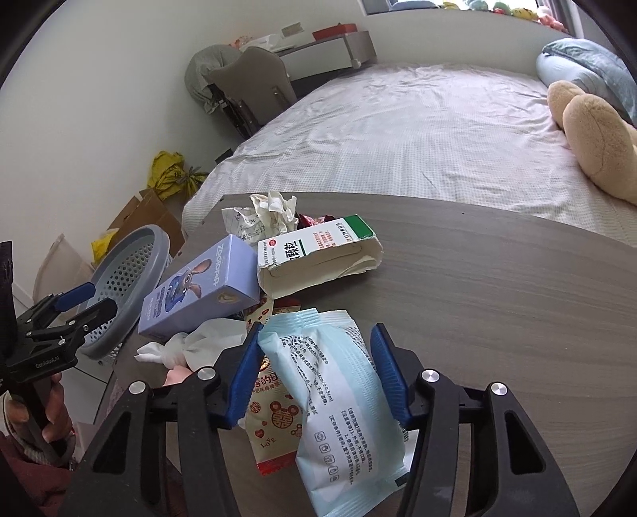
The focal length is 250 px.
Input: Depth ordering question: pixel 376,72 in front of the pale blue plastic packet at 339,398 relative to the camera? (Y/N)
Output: N
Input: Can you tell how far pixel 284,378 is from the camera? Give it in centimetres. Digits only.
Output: 9.4
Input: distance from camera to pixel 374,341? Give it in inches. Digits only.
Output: 4.2
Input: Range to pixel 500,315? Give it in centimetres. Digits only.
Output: 12.5
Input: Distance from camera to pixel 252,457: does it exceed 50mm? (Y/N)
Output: Y
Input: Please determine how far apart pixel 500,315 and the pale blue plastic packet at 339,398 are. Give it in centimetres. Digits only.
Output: 11.9
